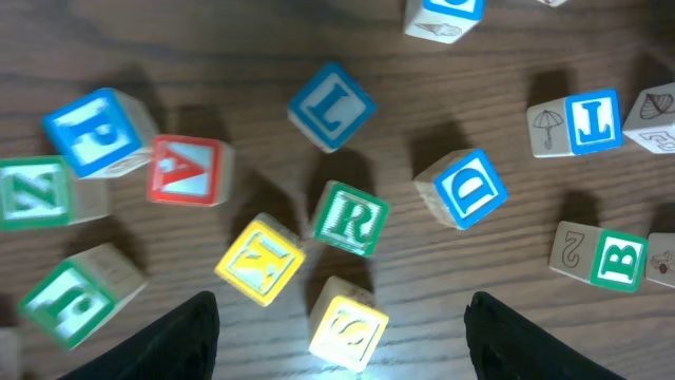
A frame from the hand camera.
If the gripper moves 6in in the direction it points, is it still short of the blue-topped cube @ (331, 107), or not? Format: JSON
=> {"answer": false}
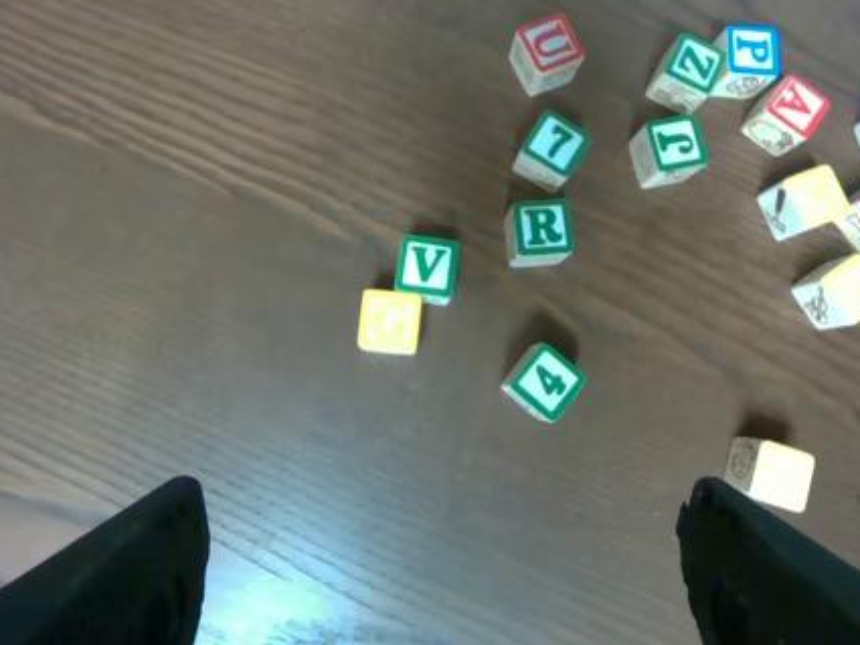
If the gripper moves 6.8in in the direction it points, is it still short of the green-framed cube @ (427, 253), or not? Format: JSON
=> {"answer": true}
